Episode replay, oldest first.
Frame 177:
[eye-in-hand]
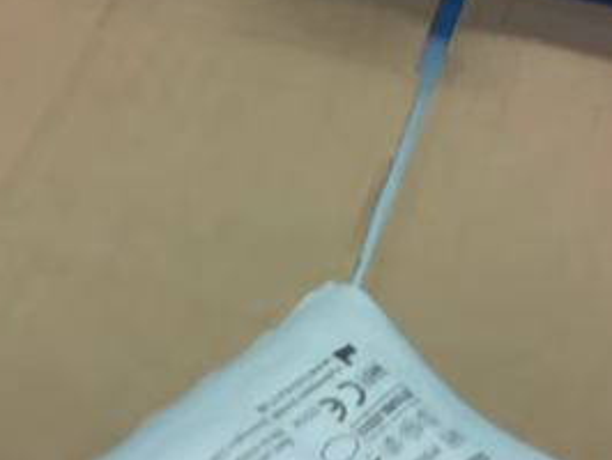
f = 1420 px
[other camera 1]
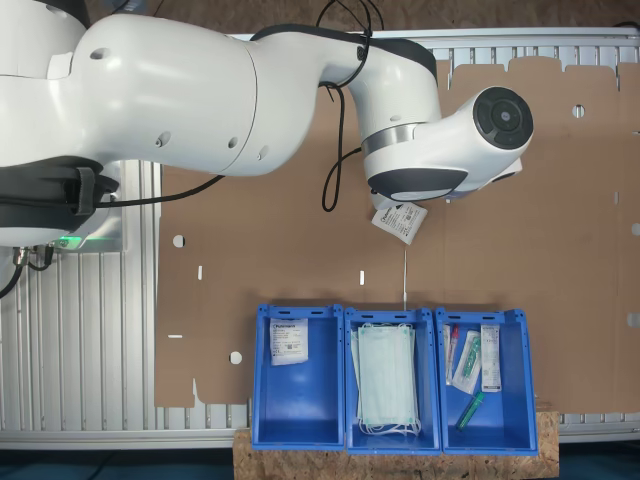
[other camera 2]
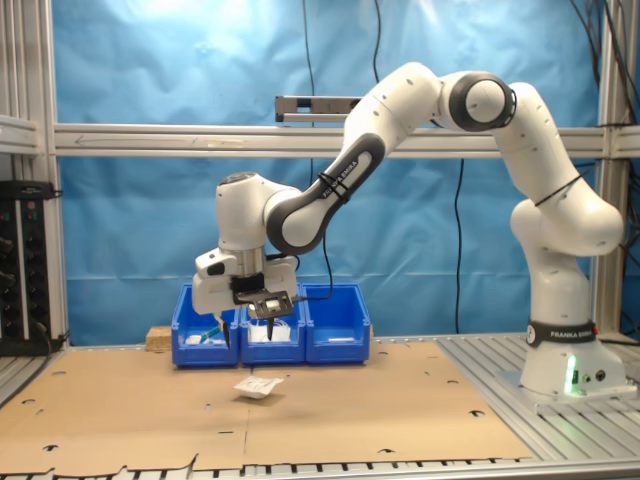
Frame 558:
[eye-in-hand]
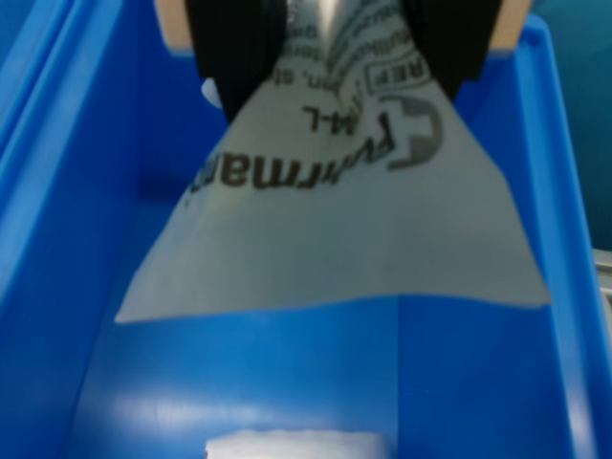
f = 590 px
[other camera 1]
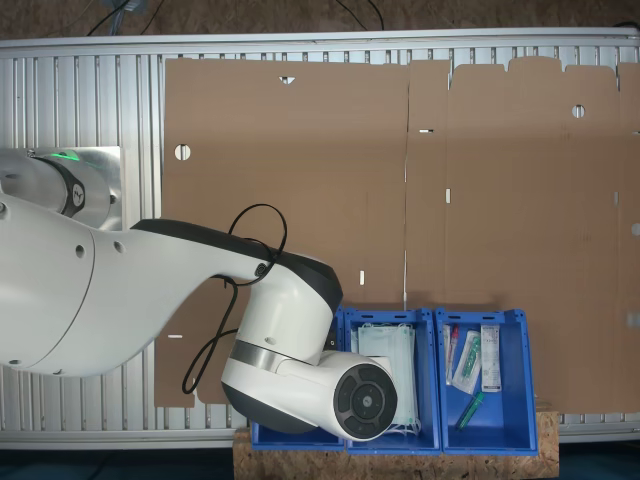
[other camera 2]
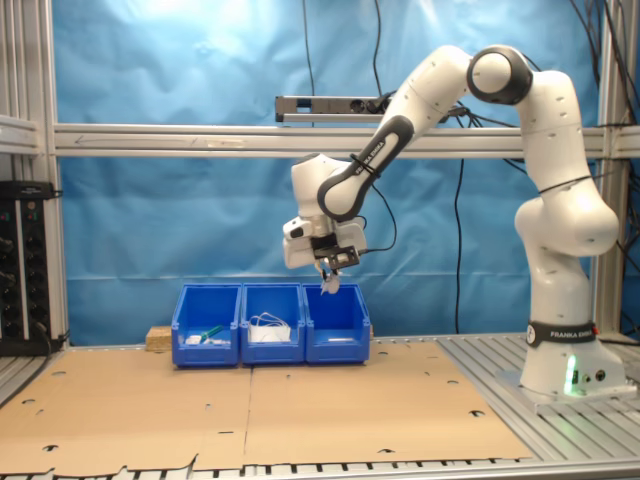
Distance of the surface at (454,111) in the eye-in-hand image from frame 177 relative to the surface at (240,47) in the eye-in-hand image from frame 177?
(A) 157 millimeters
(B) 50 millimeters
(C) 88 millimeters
(B)
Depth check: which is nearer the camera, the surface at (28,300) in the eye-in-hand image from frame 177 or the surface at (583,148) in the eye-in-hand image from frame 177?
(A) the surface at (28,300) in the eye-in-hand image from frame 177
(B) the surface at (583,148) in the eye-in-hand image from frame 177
(A)
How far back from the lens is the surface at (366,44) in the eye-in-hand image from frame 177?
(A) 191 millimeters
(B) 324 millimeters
(B)
